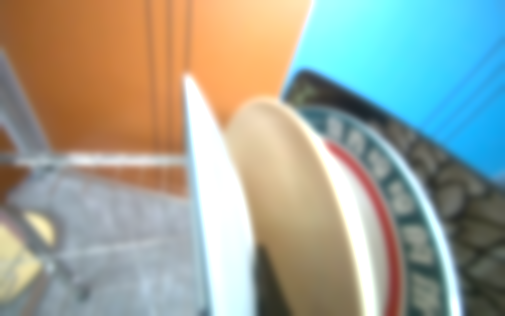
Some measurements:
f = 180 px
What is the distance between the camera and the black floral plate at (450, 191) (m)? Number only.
0.077
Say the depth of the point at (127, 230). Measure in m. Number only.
0.456
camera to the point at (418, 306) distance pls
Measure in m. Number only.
0.073
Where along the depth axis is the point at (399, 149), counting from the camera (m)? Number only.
0.094
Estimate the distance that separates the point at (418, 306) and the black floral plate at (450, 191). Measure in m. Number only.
0.047
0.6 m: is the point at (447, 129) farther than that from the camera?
No.
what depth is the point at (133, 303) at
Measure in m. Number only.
0.360
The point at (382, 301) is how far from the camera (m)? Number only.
0.089
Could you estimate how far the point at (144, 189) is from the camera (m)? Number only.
0.564
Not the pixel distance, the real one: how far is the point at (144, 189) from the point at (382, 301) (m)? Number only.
0.618
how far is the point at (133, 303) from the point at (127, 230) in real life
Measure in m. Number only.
0.159
